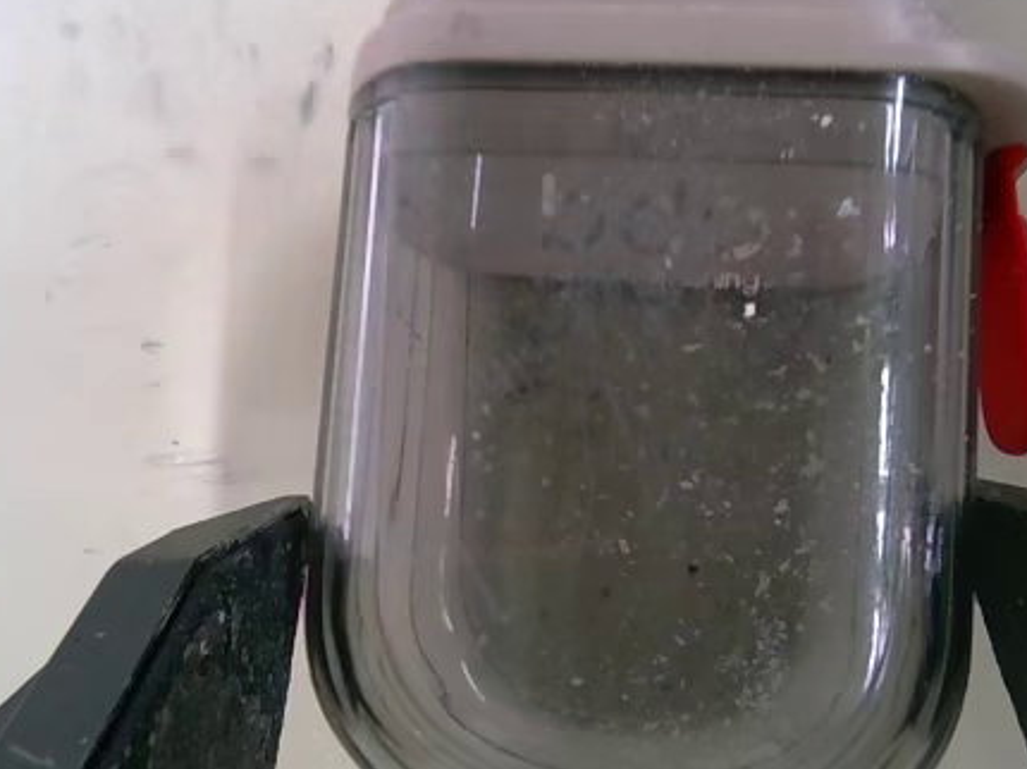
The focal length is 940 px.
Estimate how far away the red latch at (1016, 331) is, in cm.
9.5
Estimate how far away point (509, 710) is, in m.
0.089
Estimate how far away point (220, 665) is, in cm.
7.9
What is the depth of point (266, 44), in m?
0.137
